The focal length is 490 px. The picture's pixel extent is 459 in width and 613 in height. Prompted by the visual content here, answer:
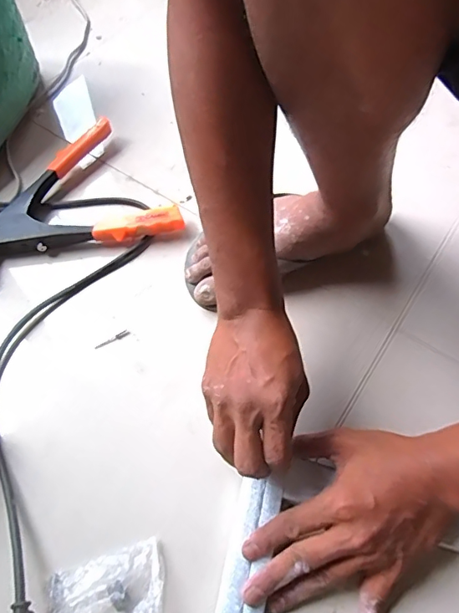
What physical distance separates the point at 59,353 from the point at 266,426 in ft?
0.780

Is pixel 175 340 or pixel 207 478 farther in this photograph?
pixel 175 340

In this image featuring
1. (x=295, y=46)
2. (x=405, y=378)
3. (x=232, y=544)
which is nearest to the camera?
(x=295, y=46)

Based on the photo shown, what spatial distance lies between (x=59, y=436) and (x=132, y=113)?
45.7 centimetres

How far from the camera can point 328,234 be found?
1.605 feet

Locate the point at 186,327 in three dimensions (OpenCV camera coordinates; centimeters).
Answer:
(-4.7, 2.1, 51.9)

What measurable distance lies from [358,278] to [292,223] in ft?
0.358

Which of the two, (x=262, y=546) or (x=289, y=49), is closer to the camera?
(x=289, y=49)

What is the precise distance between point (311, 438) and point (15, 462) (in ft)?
0.863

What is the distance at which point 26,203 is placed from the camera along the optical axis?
1.851ft

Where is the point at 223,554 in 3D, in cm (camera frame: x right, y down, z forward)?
(-0.6, 20.1, 42.4)

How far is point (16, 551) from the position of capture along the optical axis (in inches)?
16.01

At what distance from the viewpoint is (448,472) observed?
1.202ft

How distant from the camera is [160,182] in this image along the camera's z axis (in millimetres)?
613

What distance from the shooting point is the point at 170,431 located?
467mm

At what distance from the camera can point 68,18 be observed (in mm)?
837

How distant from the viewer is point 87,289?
1.747 feet

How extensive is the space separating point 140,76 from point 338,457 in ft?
1.996

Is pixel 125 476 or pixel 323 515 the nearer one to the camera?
pixel 323 515

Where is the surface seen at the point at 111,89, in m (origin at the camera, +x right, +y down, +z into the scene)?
(-0.180, -0.332, 0.705)

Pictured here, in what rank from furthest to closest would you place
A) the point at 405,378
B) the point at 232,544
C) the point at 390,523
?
the point at 405,378 → the point at 232,544 → the point at 390,523

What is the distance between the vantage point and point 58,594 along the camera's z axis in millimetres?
402

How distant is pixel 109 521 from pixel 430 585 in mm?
264
